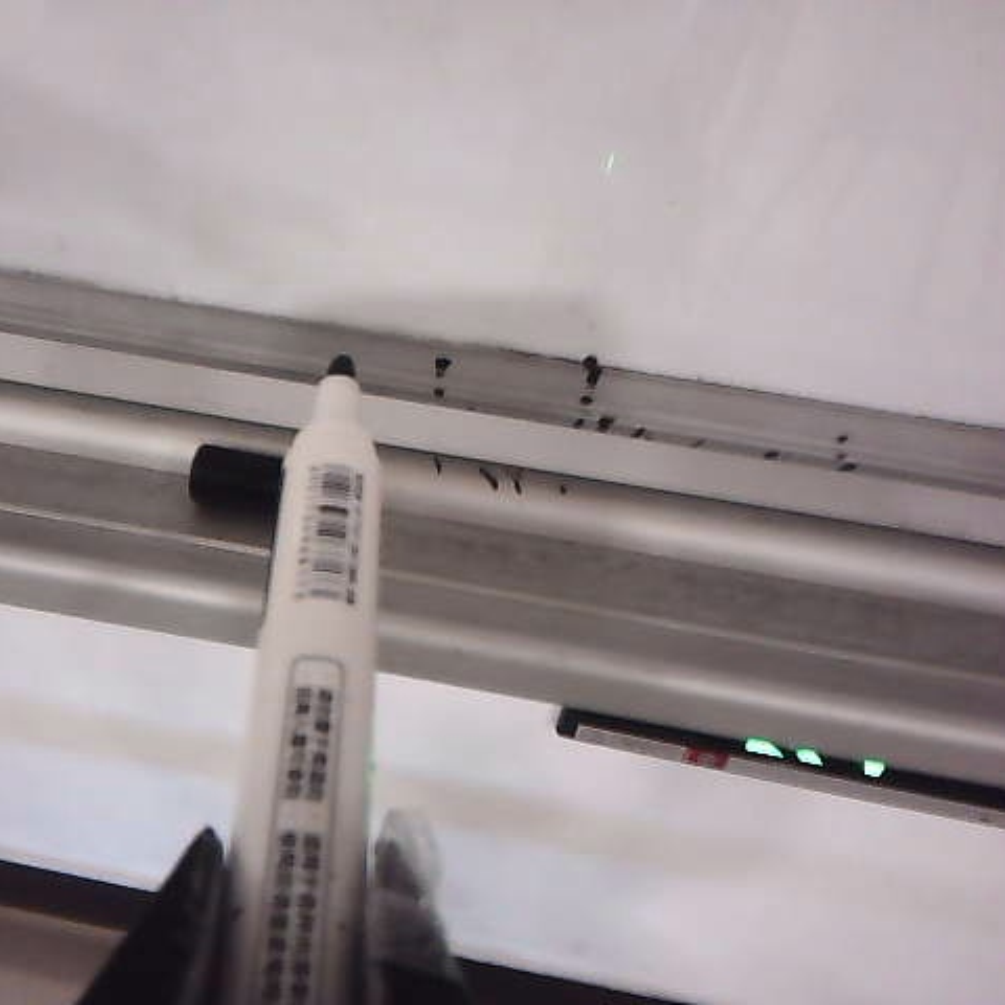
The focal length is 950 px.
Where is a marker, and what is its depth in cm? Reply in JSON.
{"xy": [300, 828], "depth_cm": 9.4}
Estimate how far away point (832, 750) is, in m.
0.201
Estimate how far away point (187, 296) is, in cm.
24.3
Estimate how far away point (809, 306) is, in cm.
21.9
